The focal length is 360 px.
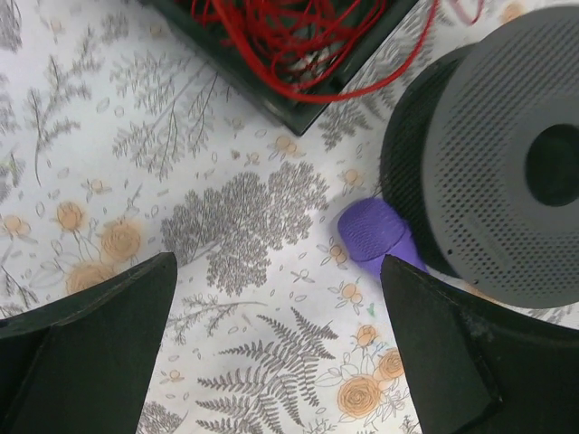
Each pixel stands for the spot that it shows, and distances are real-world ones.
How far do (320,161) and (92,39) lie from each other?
0.181 metres

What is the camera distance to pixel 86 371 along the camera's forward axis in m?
0.083

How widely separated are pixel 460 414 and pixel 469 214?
170 millimetres

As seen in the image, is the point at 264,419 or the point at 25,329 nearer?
the point at 25,329

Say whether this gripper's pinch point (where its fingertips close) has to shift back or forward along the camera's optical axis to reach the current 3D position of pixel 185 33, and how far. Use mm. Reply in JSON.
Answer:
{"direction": "forward", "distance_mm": 28}

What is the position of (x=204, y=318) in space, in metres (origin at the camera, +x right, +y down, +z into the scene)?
(-0.062, 0.078, 0.280)

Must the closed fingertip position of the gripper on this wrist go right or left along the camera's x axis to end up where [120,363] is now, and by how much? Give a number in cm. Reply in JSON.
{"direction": "left", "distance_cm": 4.4}

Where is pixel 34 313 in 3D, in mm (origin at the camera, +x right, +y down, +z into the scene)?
(-60, 22, 84)

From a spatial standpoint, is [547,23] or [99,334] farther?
[547,23]

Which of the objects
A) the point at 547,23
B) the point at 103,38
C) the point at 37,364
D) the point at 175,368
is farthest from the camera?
the point at 175,368

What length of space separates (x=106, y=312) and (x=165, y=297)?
4.6 cm

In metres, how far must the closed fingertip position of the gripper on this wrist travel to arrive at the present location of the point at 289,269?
0.137

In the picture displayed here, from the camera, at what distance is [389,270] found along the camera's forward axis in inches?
5.49

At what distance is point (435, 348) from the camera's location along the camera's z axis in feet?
0.320

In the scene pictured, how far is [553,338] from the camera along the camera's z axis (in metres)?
0.065

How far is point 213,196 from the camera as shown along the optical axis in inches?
10.52

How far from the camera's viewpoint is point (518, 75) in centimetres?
21.8

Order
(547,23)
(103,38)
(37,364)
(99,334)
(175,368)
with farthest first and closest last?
1. (175,368)
2. (103,38)
3. (547,23)
4. (99,334)
5. (37,364)

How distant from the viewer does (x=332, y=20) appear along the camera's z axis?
24.3cm

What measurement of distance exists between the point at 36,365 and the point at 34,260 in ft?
0.760

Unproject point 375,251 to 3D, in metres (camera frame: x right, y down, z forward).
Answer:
(0.065, 0.022, 0.246)

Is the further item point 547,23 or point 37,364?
point 547,23

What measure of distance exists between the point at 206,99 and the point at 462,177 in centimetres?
18.2

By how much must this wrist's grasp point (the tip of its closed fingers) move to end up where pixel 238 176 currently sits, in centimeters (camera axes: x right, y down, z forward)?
(-3.2, -5.1, 11.9)

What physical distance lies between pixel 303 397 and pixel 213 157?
0.701 ft

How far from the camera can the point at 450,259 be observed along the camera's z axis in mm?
230

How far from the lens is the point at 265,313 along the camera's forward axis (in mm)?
287
